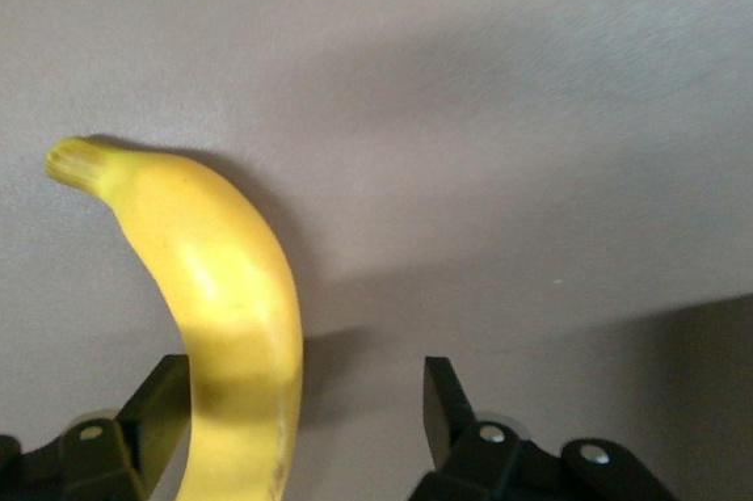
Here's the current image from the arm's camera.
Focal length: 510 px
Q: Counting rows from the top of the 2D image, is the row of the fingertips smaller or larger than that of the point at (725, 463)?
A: Smaller.
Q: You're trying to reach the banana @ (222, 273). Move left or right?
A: Left.
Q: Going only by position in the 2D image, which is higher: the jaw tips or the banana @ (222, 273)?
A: The banana @ (222, 273).
